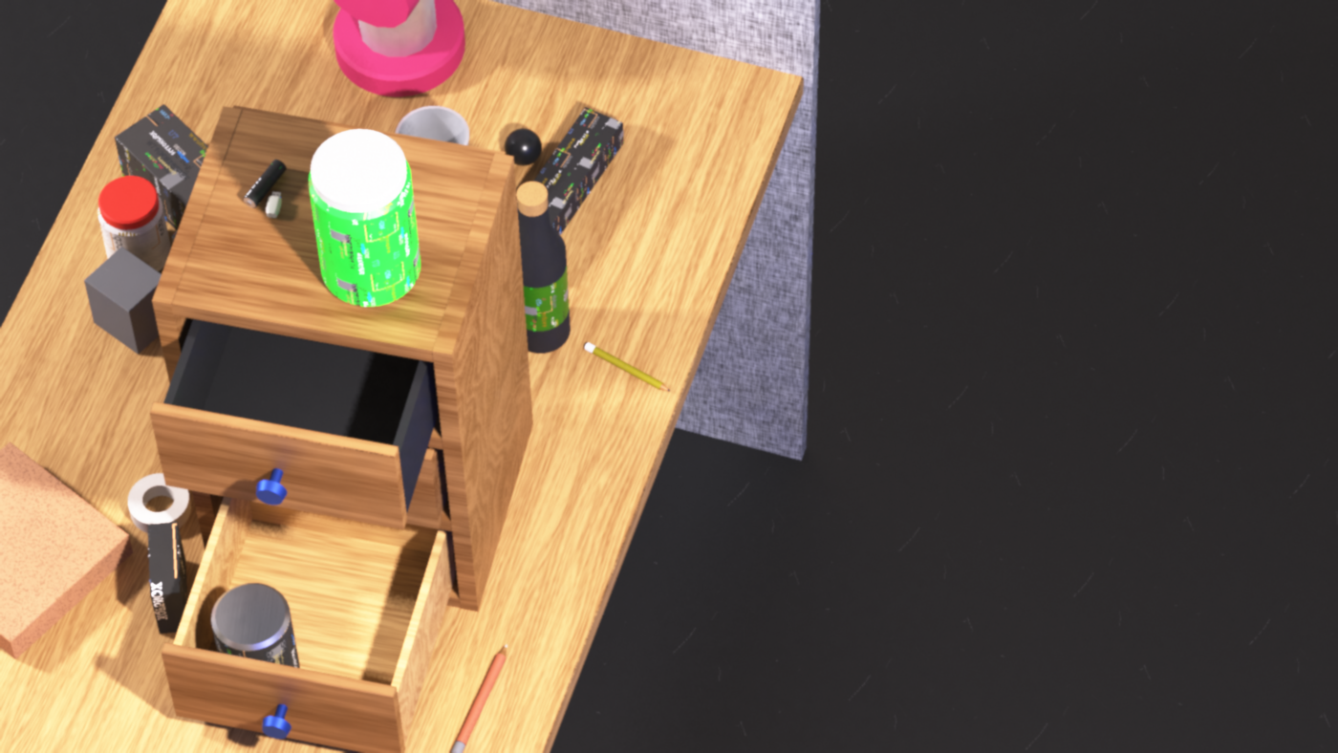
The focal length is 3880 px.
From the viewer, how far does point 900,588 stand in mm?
4664

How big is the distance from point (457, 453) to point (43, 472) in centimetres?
51.4

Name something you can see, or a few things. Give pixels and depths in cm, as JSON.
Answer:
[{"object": "jar", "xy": [134, 220], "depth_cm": 393.2}, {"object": "box", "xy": [167, 575], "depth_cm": 372.3}]

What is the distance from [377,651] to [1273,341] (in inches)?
61.47

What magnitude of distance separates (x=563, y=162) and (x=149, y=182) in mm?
429

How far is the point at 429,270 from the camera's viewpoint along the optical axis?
11.379 ft

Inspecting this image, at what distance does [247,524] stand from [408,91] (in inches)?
22.58

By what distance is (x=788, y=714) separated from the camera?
4568 mm

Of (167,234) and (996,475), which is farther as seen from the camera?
(996,475)

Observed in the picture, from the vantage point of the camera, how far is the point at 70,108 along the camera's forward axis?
200.46 inches

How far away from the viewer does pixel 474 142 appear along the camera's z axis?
410.7 centimetres

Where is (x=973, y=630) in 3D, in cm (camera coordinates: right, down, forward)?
(36.3, 30.3, 462.9)

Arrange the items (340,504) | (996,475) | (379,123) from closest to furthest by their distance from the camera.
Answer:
1. (340,504)
2. (379,123)
3. (996,475)

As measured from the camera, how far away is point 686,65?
416.2 cm

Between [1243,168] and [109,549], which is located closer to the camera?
[109,549]

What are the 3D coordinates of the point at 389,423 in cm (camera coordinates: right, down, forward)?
(-25.5, 4.3, 354.3)

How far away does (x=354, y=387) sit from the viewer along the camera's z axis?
11.698ft

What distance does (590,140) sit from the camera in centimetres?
405.9
